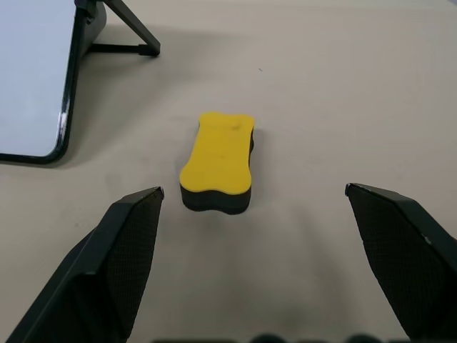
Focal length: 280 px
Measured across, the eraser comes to 1.2 inches.
